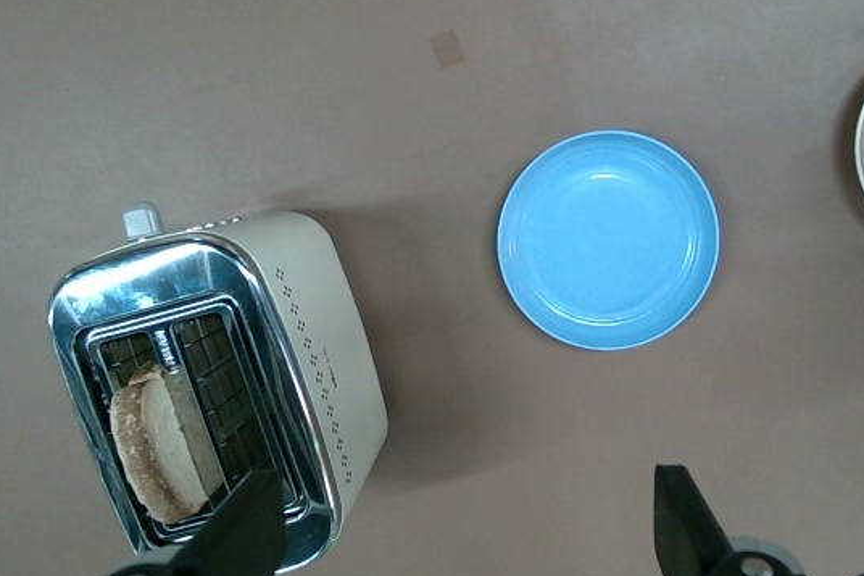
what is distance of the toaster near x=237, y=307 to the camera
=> 408 mm
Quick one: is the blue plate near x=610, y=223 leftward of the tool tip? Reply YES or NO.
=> NO
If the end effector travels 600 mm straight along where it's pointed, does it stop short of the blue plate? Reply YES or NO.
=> NO
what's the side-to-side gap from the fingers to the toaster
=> left 171 mm
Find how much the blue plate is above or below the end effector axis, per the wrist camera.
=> up 44 mm
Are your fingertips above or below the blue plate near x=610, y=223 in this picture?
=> below
